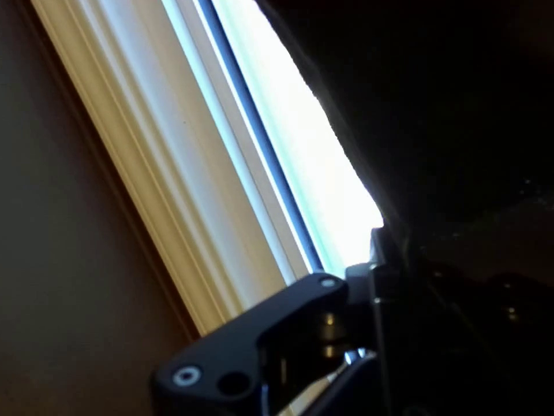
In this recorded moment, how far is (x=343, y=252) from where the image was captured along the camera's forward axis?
1.358 feet

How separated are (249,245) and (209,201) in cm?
5.3

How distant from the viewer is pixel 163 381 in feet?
0.281

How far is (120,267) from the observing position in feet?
1.349

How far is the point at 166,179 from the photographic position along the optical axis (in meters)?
0.383

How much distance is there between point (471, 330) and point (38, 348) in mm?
360

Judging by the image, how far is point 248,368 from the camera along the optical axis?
0.090 metres

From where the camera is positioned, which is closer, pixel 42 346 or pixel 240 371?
pixel 240 371

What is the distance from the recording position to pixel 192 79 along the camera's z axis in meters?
0.361

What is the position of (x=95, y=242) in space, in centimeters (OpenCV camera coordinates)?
(-16.5, 3.2, 40.0)

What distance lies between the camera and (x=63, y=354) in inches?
14.34

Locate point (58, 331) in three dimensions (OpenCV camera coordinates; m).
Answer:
(-0.180, 0.102, 0.365)

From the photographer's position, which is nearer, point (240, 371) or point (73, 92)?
point (240, 371)

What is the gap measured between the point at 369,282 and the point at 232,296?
28.1 cm

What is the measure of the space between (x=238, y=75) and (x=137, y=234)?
181mm

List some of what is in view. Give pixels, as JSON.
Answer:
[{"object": "curtain", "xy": [445, 116]}]

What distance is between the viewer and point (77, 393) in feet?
1.201
